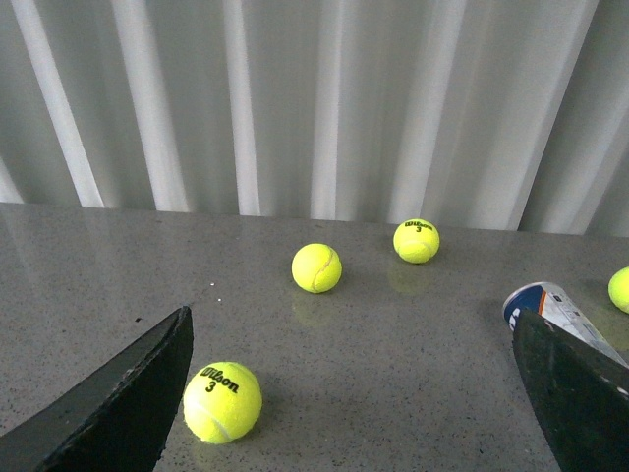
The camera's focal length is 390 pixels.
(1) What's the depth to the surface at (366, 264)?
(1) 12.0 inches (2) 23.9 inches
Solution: (2)
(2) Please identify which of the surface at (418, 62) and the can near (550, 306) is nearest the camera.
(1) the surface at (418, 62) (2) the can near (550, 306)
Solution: (2)
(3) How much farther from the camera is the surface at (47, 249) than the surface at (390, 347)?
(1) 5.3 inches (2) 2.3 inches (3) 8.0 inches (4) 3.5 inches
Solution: (1)
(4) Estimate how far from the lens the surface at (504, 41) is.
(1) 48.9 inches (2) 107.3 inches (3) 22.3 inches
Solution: (3)
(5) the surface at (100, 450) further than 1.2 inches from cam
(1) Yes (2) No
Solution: (1)
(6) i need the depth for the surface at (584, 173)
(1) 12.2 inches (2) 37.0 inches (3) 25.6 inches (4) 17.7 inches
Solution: (3)
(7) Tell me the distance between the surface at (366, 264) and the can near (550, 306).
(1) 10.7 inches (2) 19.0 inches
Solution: (1)
